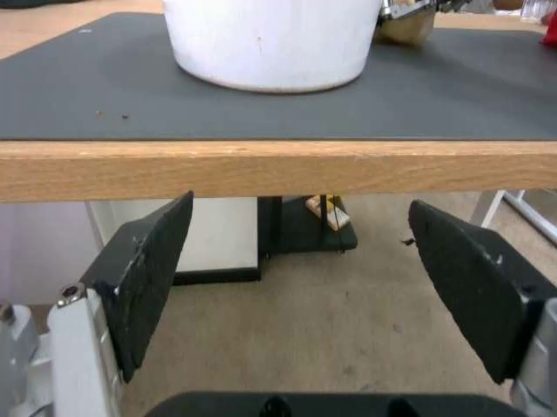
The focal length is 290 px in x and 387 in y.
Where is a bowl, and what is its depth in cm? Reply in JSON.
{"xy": [270, 41], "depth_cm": 20.4}
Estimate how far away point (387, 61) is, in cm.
33.0
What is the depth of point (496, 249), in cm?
8.6
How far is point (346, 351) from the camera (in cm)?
92.7
